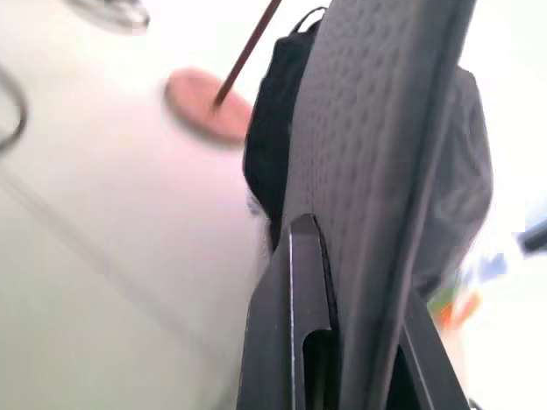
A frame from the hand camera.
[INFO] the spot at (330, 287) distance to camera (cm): 7
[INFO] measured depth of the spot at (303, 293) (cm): 7
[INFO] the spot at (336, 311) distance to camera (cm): 7
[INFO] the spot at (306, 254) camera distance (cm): 7
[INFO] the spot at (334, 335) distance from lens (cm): 6
